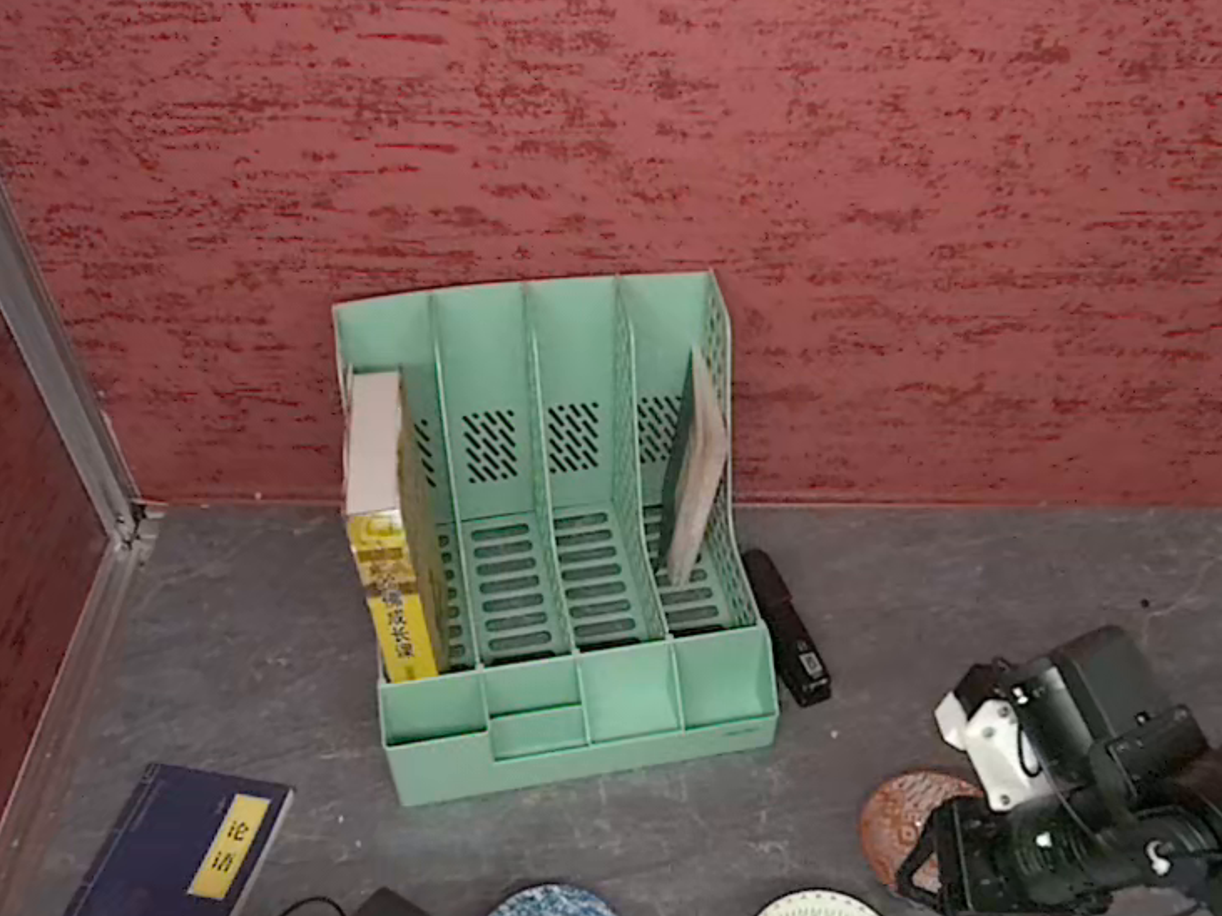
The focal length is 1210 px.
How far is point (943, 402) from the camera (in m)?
1.175
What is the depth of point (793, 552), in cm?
120.9
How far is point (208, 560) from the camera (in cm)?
119.4
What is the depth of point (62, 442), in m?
1.159
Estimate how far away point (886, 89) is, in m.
0.925
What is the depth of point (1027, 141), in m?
0.962
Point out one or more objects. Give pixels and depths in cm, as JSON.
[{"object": "green plastic file organizer", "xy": [542, 420], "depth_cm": 115.4}, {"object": "dark blue notebook", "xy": [179, 868], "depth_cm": 96.9}, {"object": "yellow white book", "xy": [373, 403], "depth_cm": 93.3}, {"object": "thin pink booklet", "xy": [709, 430], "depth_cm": 104.0}]
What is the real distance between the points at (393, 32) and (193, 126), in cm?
18.7
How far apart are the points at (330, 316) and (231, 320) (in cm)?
15.3
